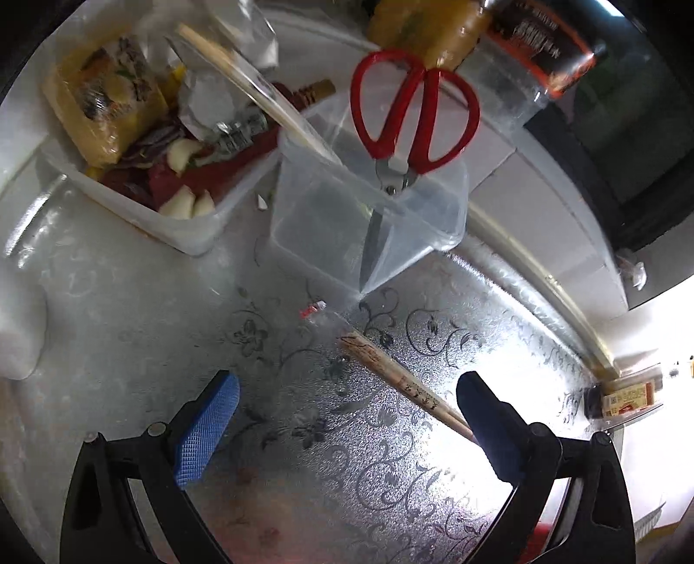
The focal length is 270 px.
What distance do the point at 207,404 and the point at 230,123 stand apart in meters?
0.163

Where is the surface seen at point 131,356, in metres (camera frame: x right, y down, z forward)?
(-0.123, 0.034, 0.113)

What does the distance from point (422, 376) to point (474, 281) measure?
120mm

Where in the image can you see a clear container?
(368,221)

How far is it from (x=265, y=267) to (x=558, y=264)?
280mm

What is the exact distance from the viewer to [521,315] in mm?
262

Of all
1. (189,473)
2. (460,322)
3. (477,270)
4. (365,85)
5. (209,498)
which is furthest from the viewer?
(477,270)

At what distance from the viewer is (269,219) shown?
18.0 cm

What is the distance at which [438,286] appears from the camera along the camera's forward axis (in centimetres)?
22.0

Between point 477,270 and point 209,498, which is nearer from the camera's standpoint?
point 209,498

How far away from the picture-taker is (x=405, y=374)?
17.0cm

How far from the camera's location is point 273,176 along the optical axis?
0.191 m

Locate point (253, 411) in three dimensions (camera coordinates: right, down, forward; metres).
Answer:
(-0.052, 0.063, 0.133)

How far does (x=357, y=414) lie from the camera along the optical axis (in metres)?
0.154

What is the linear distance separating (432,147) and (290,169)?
0.321 ft

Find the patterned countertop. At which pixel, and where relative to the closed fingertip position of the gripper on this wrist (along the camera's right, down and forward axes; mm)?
[130, 303], offset (-131, -31, -8)

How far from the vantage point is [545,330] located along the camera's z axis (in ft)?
0.904

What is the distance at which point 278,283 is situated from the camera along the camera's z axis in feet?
0.546

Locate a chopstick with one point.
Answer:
(405, 384)

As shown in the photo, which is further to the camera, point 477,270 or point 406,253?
point 477,270
